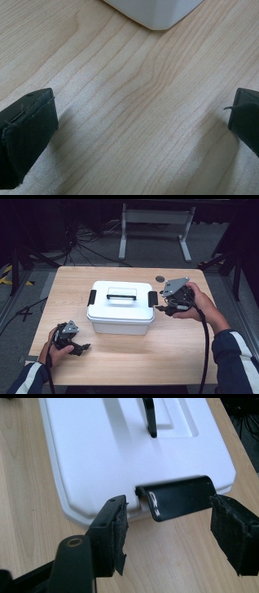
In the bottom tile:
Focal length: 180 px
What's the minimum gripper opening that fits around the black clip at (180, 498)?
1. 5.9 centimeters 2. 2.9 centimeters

2

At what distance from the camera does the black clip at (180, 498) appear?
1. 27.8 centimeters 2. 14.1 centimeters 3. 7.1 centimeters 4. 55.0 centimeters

2

